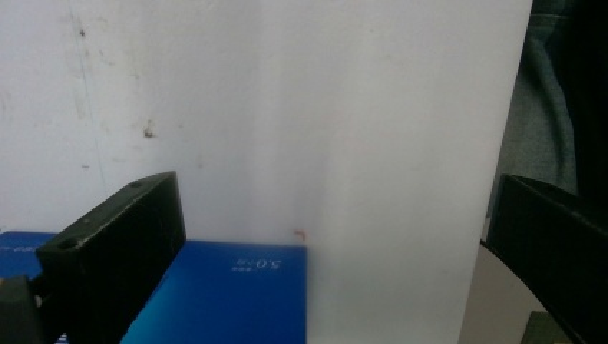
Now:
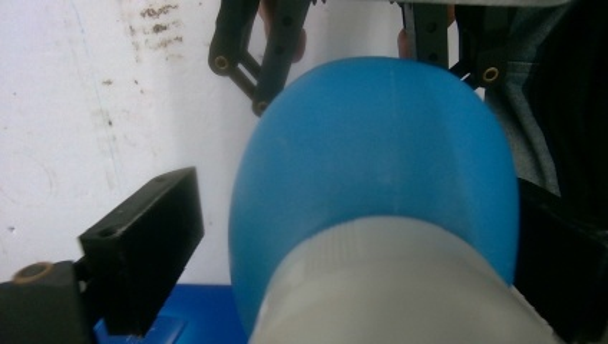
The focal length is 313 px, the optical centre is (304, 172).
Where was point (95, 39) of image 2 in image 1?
out of view
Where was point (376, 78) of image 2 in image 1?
out of view
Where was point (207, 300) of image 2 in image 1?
[192, 254]
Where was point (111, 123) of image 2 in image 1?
[83, 34]
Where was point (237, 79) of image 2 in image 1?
moved
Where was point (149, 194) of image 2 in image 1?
on the gripper
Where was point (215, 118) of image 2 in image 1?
[213, 34]
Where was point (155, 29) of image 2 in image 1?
out of view
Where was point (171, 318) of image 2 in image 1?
hidden
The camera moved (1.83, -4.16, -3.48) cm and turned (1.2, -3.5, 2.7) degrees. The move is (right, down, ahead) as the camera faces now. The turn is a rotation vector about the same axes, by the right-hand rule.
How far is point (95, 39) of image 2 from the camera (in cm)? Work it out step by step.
Match in image 1: out of view, so can't triangulate
Depth ≈ 23.2 cm
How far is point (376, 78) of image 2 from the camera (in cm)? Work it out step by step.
Match in image 1: out of view, so can't triangulate
Depth ≈ 6.9 cm
